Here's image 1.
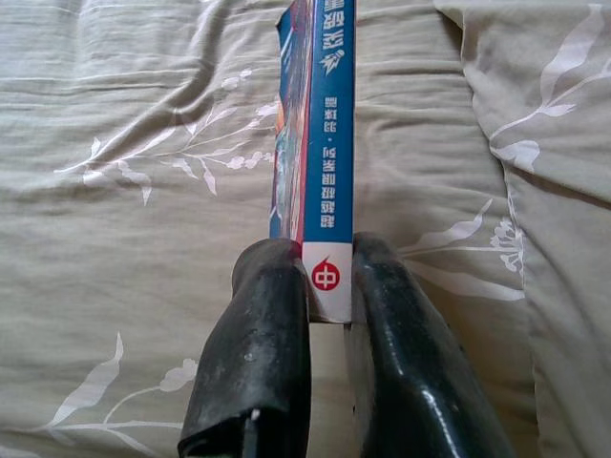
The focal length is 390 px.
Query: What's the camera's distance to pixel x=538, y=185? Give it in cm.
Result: 25.0 centimetres
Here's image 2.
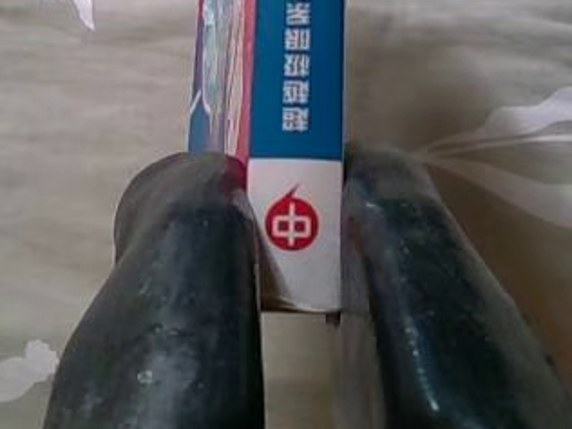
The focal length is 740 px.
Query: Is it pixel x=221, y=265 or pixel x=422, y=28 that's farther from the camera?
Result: pixel x=422, y=28
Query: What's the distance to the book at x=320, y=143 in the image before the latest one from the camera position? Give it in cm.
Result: 9.9 centimetres
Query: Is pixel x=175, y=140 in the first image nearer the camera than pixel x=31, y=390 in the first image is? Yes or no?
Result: no
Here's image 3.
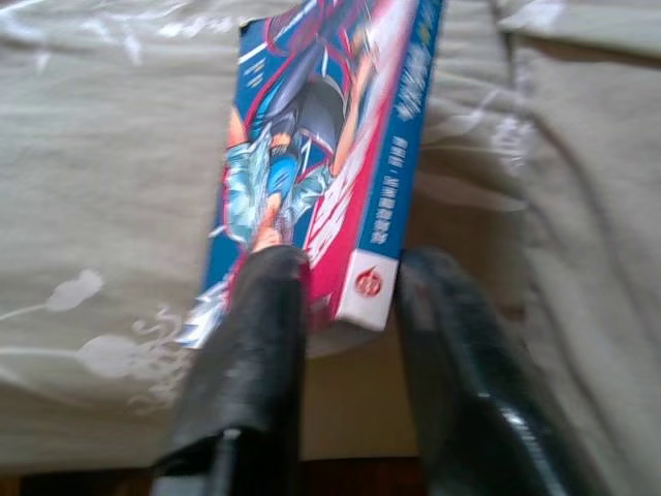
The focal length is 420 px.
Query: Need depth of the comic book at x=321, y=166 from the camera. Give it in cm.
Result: 16.2 centimetres
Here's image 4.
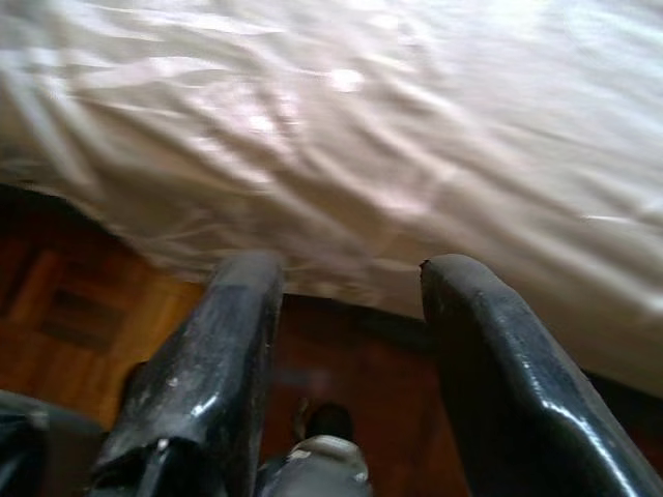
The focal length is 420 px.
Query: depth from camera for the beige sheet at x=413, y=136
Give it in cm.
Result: 33.1 centimetres
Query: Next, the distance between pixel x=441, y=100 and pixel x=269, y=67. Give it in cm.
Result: 14.3 centimetres
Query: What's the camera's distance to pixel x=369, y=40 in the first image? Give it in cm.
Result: 38.4 centimetres
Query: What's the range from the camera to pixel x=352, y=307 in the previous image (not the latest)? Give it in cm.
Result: 9.0 centimetres
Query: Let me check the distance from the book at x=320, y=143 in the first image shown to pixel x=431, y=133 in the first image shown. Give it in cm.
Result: 26.3 centimetres
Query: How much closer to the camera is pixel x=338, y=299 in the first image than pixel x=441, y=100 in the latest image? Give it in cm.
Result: 25.1 centimetres
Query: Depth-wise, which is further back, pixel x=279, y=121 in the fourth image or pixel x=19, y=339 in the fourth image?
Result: pixel x=19, y=339 in the fourth image
